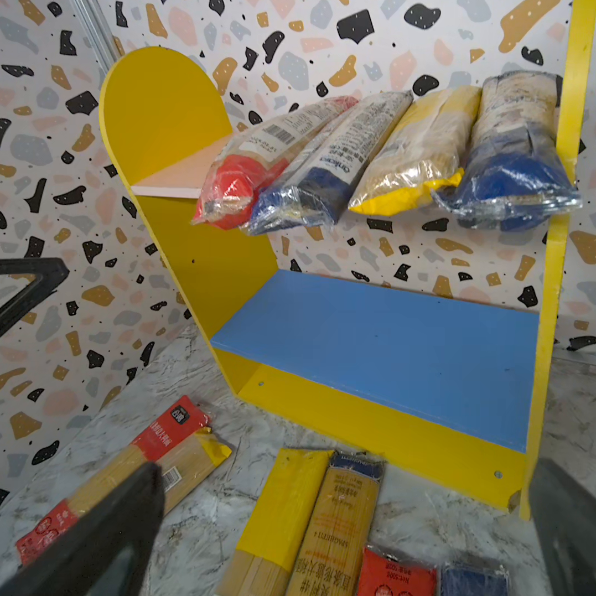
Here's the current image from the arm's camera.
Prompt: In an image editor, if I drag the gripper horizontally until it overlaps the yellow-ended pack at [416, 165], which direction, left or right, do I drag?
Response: Right

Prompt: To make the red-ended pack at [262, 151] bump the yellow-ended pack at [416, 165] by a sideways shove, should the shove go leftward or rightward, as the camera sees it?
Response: Rightward

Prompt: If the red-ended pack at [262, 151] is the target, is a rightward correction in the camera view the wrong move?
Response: Yes

